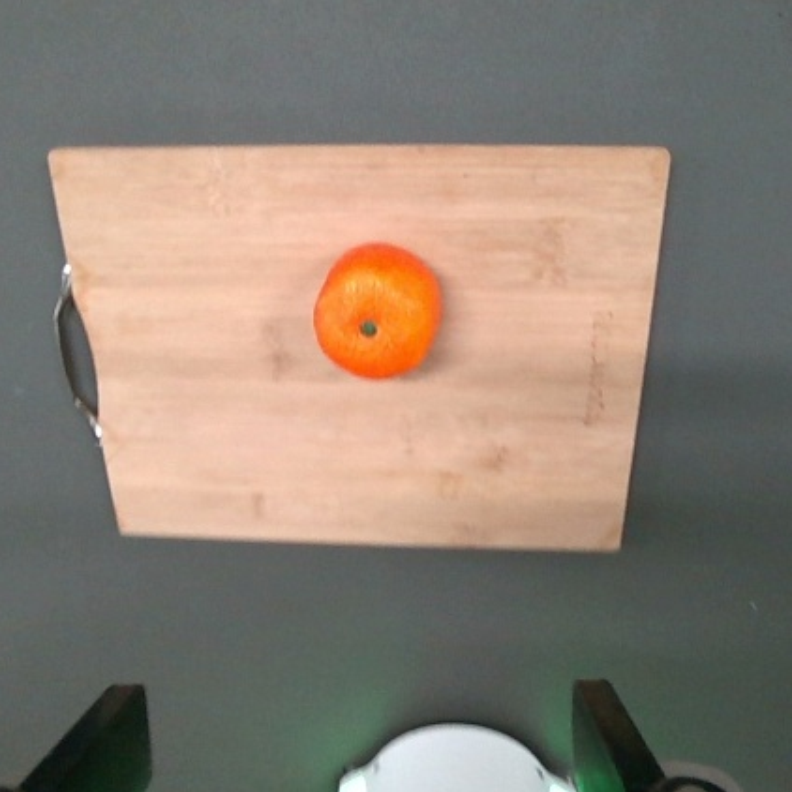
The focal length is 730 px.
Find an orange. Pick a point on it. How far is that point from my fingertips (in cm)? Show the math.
Where the fingertips would meet: pixel (363, 729), depth ≈ 16.4 cm
Orange: pixel (376, 316), depth ≈ 35.9 cm
Ahead = object depth - fingertip depth = 35.9 - 16.4 = 19.5 cm
Right of the fingertips ≈ -0.6 cm
Down from the fingertips ≈ -13.0 cm
Straight-line distance = √(ahead² + right² + down²) = √(19.5² + (-0.6)² + (-13.0)²) = 23.4 cm
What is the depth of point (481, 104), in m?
0.378
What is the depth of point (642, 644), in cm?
50.6
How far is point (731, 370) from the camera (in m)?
0.425
